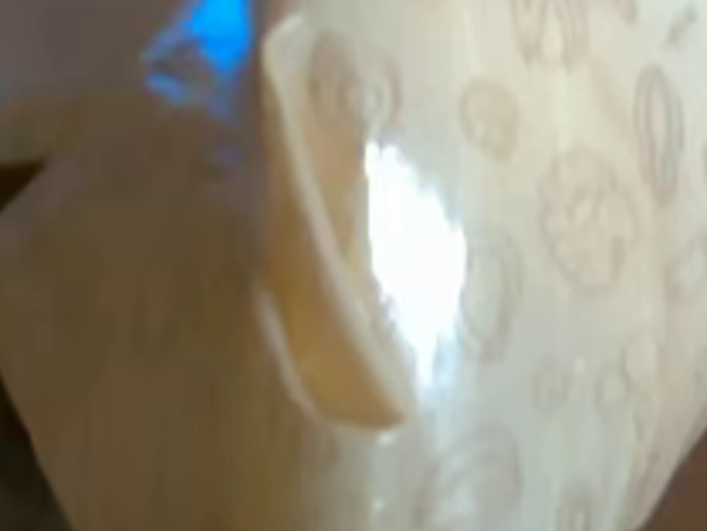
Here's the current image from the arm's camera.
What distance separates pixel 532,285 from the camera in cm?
I'd estimate 7.3 cm.
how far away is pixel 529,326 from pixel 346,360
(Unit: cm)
Somewhere around 1.3 cm.
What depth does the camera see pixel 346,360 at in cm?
Somewhere near 6.7 cm.
